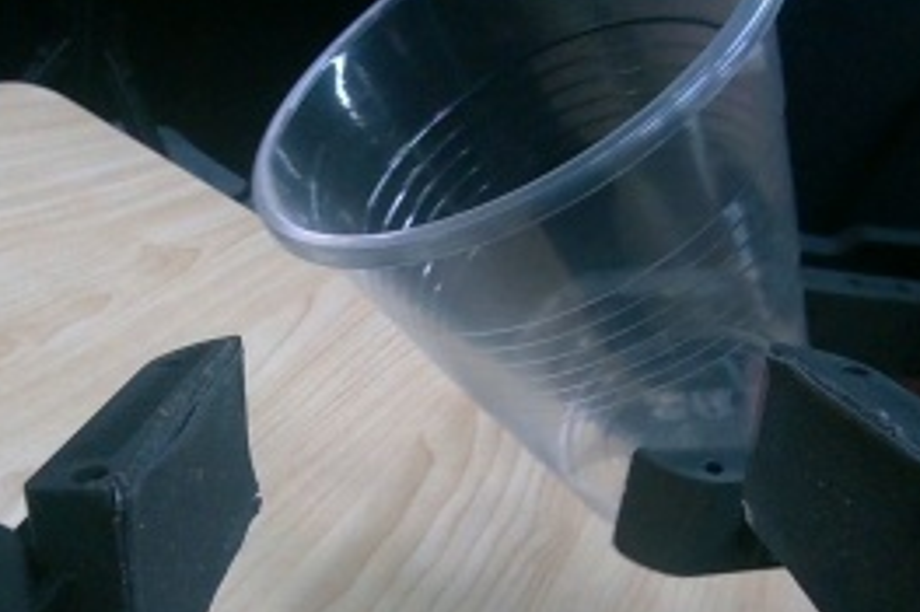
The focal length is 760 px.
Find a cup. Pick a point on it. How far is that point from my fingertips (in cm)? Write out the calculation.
Where the fingertips would meet: at (495, 418), depth: about 11.4 cm
Cup: at (519, 159), depth: about 13.3 cm
Forward = object depth - fingertip depth = 13.3 - 11.4 = 1.9 cm
Right of the fingertips: about 0.6 cm
Down from the fingertips: about -4.4 cm
Distance = sqrt(forward^2 + right^2 + down^2) = sqrt(1.9^2 + 0.6^2 + (-4.4)^2) = 4.8 cm
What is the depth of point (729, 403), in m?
0.115
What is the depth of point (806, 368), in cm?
8.9
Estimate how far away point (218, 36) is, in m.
1.250
